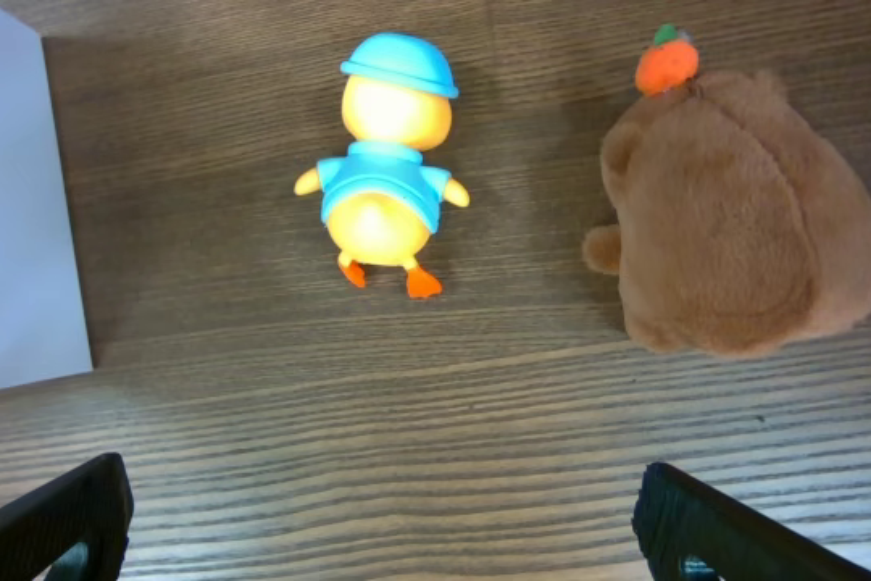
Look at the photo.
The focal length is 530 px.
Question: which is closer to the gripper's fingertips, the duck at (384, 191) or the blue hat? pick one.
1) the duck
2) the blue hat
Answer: 1

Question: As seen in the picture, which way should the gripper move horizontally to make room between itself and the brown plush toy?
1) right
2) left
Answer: 2

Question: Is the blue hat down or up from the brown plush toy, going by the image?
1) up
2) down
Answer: 1

